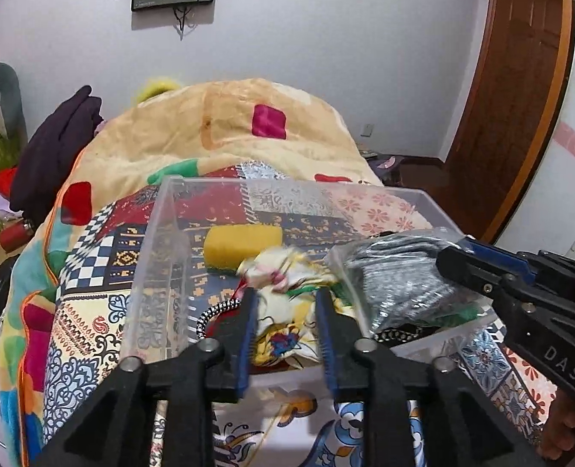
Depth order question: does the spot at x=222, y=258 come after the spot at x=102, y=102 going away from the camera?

No

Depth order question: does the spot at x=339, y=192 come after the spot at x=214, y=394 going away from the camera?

Yes

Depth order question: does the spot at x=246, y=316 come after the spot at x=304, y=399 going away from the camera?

No

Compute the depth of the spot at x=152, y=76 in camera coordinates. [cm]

Around 103.8 centimetres

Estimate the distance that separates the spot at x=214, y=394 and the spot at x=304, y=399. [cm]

Around 10.8 centimetres

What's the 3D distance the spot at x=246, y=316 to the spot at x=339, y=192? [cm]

Around 16.9 centimetres

